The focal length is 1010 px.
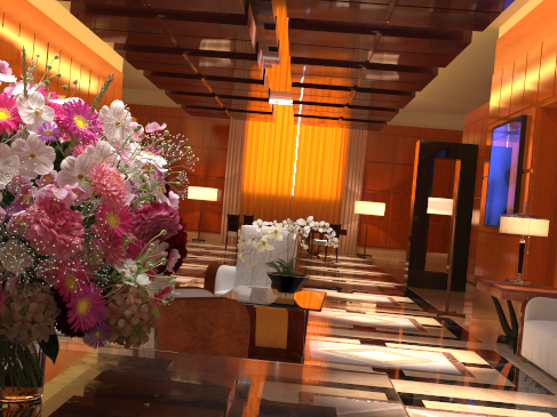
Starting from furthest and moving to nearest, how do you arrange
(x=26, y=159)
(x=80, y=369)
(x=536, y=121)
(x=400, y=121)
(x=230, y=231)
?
(x=400, y=121), (x=230, y=231), (x=536, y=121), (x=80, y=369), (x=26, y=159)

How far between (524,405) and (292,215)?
870 inches

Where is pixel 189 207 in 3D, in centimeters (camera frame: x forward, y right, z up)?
(2896, -256, 3)

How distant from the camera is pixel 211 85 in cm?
1862

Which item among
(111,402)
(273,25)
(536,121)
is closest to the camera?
(111,402)

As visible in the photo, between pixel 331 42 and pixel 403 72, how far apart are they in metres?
2.42

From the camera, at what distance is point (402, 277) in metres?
20.0

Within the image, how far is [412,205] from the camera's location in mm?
17540

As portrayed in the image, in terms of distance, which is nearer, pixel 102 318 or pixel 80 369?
pixel 102 318

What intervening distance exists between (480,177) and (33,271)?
18437 millimetres

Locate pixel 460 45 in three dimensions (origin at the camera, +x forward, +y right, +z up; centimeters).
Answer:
(1231, 217, 196)

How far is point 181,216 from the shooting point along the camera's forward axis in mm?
28974

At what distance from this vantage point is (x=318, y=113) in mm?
22417

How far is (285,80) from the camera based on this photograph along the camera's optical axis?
950 inches

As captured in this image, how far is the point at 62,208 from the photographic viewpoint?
1.70 meters

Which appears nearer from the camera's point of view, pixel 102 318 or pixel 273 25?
pixel 102 318

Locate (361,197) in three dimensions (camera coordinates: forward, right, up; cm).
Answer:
(2887, 235, 32)

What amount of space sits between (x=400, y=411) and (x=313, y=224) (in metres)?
5.70

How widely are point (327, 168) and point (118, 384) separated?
26728 millimetres

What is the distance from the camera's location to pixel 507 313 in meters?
13.3

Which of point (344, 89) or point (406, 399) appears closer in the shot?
point (406, 399)

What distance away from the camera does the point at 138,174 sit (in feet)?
7.17

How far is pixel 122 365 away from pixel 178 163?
2673cm
